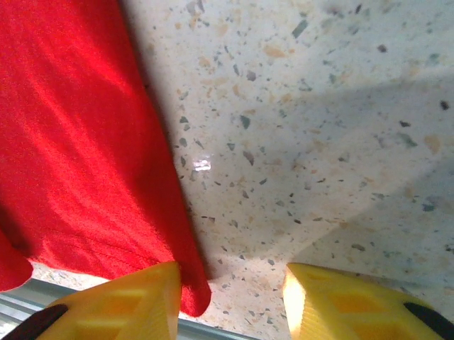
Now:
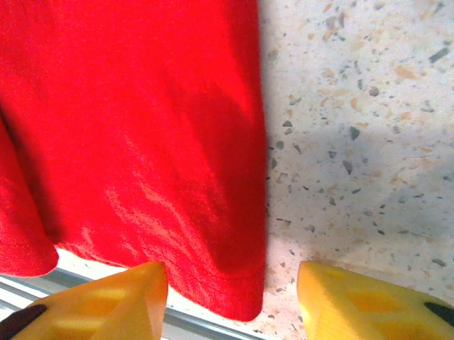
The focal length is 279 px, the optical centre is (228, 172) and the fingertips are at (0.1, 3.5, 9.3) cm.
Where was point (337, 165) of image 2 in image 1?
[239, 157]
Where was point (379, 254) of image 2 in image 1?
[301, 244]
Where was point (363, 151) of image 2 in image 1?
[258, 139]
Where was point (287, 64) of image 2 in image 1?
[166, 58]
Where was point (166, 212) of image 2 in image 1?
[100, 213]
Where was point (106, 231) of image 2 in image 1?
[60, 239]
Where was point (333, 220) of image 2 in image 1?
[251, 213]
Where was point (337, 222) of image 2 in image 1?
[255, 214]
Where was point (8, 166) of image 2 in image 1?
out of view
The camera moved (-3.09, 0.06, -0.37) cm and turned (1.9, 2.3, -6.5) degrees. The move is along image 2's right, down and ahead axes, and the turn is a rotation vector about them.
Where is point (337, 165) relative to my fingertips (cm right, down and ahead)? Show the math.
In image 1: (239, 157)
Lens distortion: small
Without the rotation = (239, 157) rotated by (-1.9, -2.3, 6.5) degrees = (229, 167)
Parallax in x = 229 − 337 = -108 px
Pixels from centre = 229 − 228 = 1 px
Depth = (focal length × move right − pixels from centre × move ahead) ÷ parallax = (279 × (-3.09) − 1 × (-0.37)) ÷ (-108) = (-862.11 − (-0.37)) ÷ (-108) = -861.74 ÷ (-108) = 8.0 cm
Right of the camera = (x − centre x) × depth ÷ focal length = (337 − 228) × 8.0 ÷ 279 = 3.1 cm
Down from the camera = (y − centre y) × depth ÷ focal length = (165 − 172) × 8.0 ÷ 279 = -0.2 cm
From the fingertips = (right, down, depth) − fingertips = (3.1, -0.2, 8.0) − (0.1, 3.5, 9.3) = (3.0, -3.7, -1.3) cm
Between the fingers? no
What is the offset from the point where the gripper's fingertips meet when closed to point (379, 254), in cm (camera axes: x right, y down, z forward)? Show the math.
In image 1: (301, 244)
Lens distortion: small
Without the rotation = (301, 244) rotated by (-1.9, -2.3, 6.5) degrees = (281, 260)
Parallax in x = 281 − 379 = -98 px
Pixels from centre = 281 − 228 = 53 px
Depth = (focal length × move right − pixels from centre × move ahead) ÷ parallax = (279 × (-3.09) − 53 × (-0.37)) ÷ (-98) = (-862.11 − (-19.61)) ÷ (-98) = -842.5 ÷ (-98) = 8.6 cm
Right of the camera = (x − centre x) × depth ÷ focal length = (379 − 228) × 8.6 ÷ 279 = 4.7 cm
Down from the camera = (y − centre y) × depth ÷ focal length = (254 − 172) × 8.6 ÷ 279 = 2.5 cm
From the fingertips = (right, down, depth) − fingertips = (4.7, 2.5, 8.6) − (0.1, 3.5, 9.3) = (4.6, -1.0, -0.7) cm
Between the fingers? maybe
